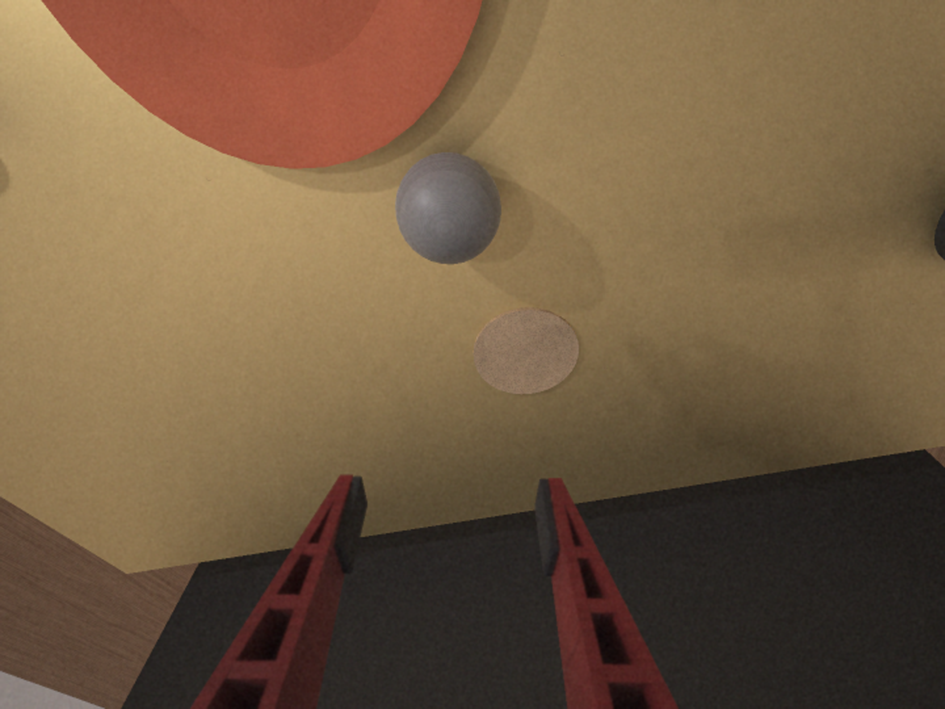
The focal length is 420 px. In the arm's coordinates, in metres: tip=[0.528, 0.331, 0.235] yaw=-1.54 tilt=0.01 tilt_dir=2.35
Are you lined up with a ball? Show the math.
Ball: pixel (448, 208)
Spot straight below the gripper: (467, 232)
Error right in the picture ≈ -0.011 m
Error up in the picture ≈ 0.014 m
Picture right, in the arm's axes = (cos(yaw), sin(yaw)) = (cos(-1.54), sin(-1.54)) = (0.031, -1.000)
Picture up, in the arm's axes = (-sin(yaw), cos(yaw)) = (1.000, 0.031)
Move = error right × picture right + error up × picture up = -0.011 × (0.031, -1.000) + 0.014 × (1.000, 0.031) = (0.014, 0.011) m
New position = tip + move = (0.528, 0.331) + (0.014, 0.011) = (0.542, 0.342) m
Distance to move = √(0.014² + 0.011²) = 0.018 m
Lined up (within 0.02 m)? 0.018 < 0.02, so yes
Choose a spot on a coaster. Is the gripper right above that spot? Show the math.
Coaster: pixel (525, 351)
Spot straight below the gripper: (467, 232)
Error right in the picture ≈ 0.052 m
Error up in the picture ≈ -0.129 m
Picture right, in the arm's axes = (cos(yaw), sin(yaw)) = (cos(-1.54), sin(-1.54)) = (0.031, -1.000)
Picture up, in the arm's axes = (-sin(yaw), cos(yaw)) = (1.000, 0.031)
Move = error right × picture right + error up × picture up = 0.052 × (0.031, -1.000) + (-0.129) × (1.000, 0.031) = (-0.127, -0.056) m
New position = tip + move = (0.528, 0.331) + (-0.127, -0.056) = (0.401, 0.275) m
Distance to move = √((-0.127)² + (-0.056)²) = 0.139 m
Lined up (within 0.02 m)? 0.139 ≥ 0.02, so no
